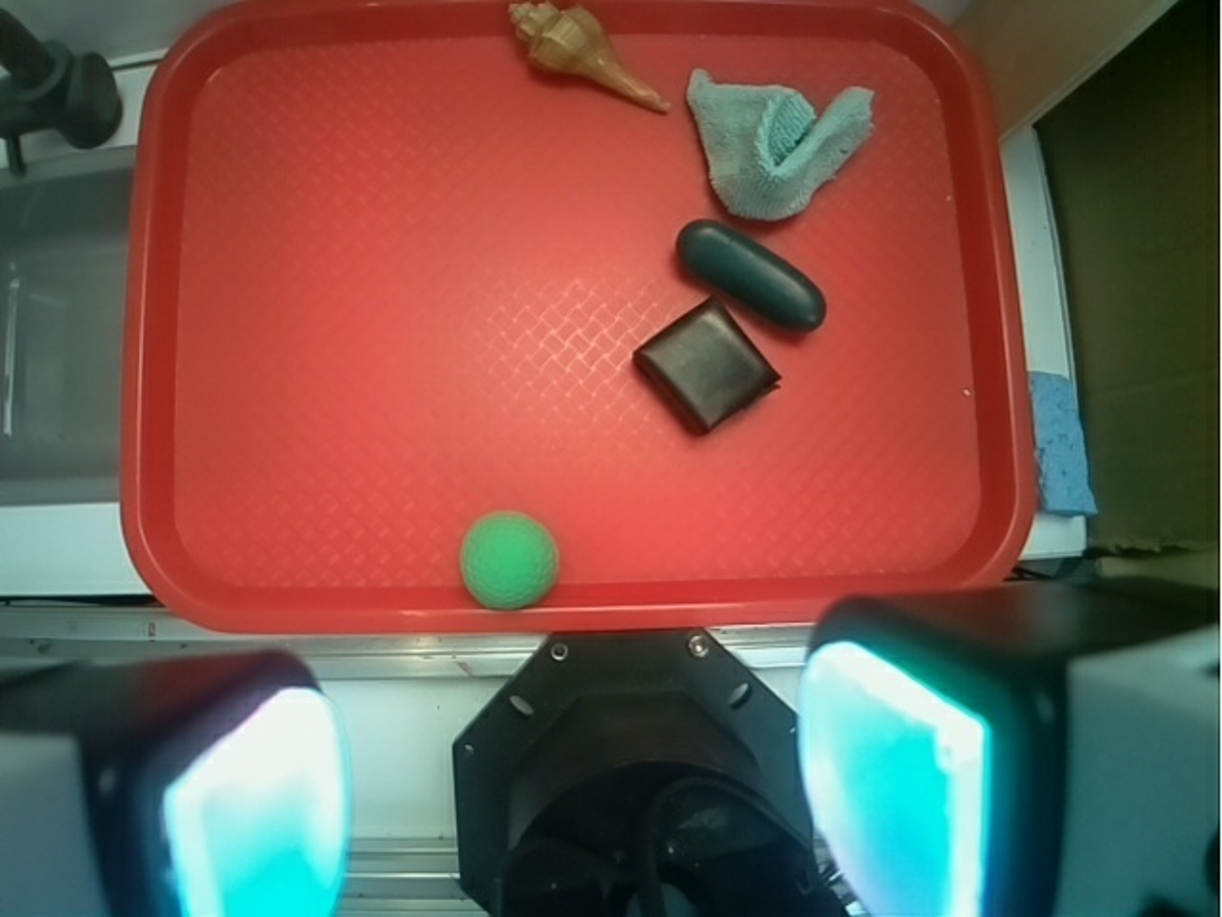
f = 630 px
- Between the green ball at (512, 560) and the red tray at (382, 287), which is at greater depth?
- The red tray sits farther back.
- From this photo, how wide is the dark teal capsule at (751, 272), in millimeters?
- Just about 26 mm.
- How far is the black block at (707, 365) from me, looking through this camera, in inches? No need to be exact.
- Close to 11 in.
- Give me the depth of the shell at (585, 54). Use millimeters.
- Roughly 284 mm.
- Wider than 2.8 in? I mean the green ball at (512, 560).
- no
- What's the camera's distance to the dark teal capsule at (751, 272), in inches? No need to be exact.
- Depth: 11 in.
